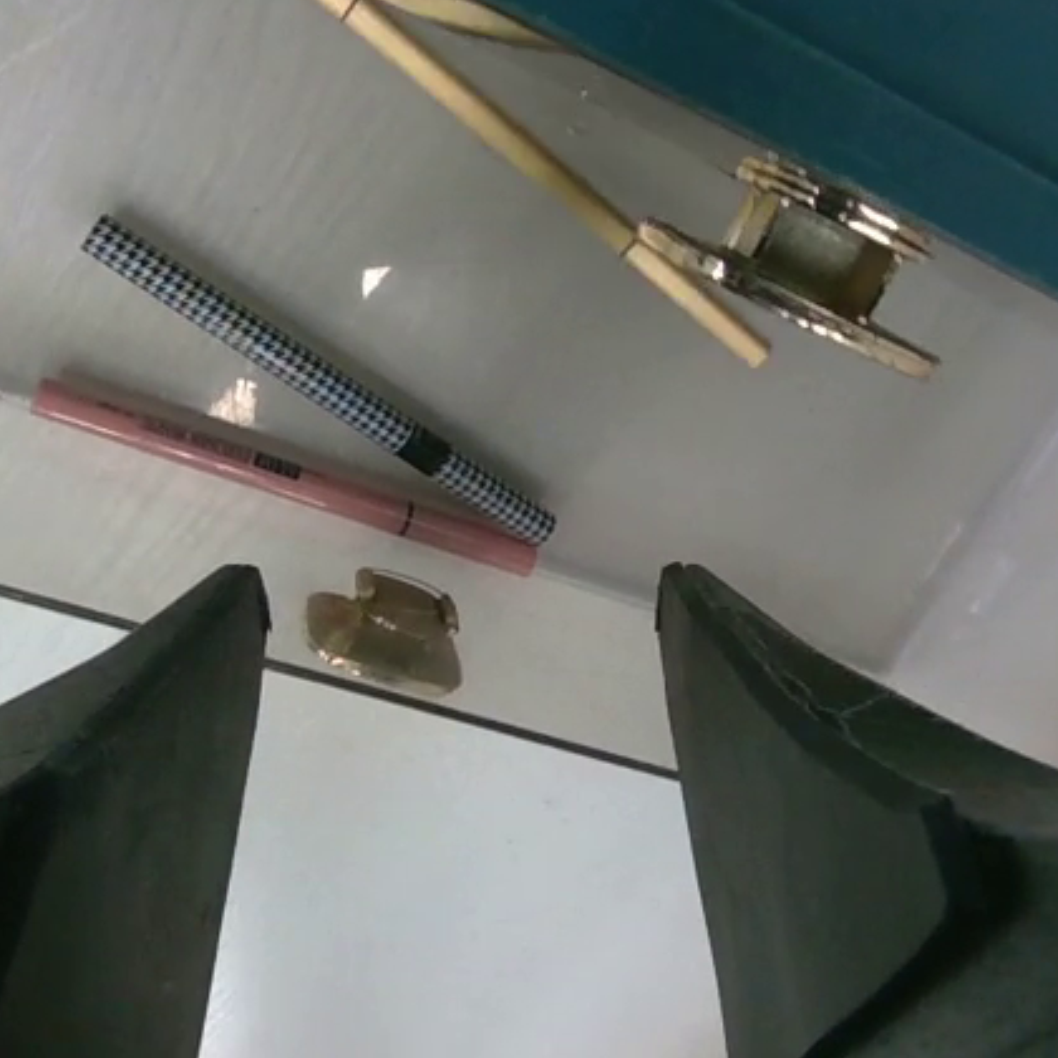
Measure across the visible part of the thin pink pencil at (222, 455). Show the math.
Real span ≈ 12.7 cm
Edges: (37, 394), (534, 560)
Span in pixels = √((534 − 37)² + (560 − 394)²) = 524 px
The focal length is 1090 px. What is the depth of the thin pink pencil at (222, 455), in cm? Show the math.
Depth = focal length × real span ÷ span in pixels = 1090 × 12.7 ÷ 524 = 26.4 cm
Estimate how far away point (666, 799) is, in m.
0.338
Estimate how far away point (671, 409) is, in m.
0.282
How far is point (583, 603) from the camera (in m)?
0.303
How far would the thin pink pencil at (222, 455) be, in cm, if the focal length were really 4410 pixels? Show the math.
Depth = focal length × real span ÷ span in pixels = 4410 × 12.7 ÷ 524 = 106.9 cm
